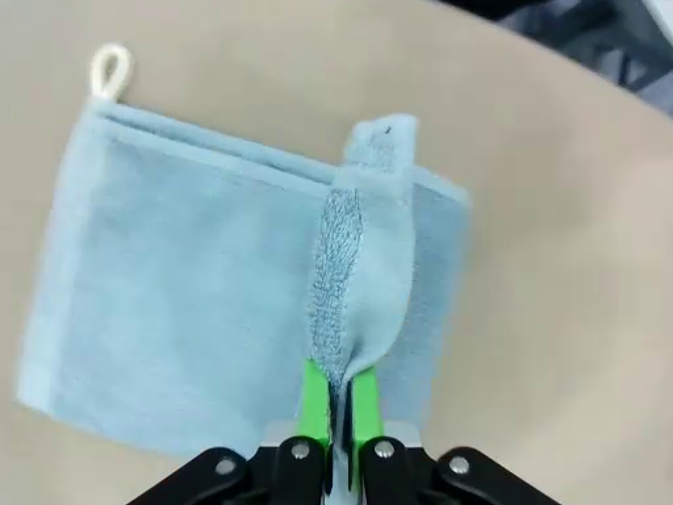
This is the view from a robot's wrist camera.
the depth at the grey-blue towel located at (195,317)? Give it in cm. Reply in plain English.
Looks like 23.3 centimeters.

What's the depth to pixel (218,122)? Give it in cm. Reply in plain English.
It's about 23.1 centimeters away.

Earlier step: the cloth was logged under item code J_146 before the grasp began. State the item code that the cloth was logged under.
J_146

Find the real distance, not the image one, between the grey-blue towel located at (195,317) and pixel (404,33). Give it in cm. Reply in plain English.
roughly 18.7 centimeters

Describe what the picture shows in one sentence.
A black gripper with green fingertips pinches part of a light blue cloth with a white hanging loop, which lies on a beige surface.

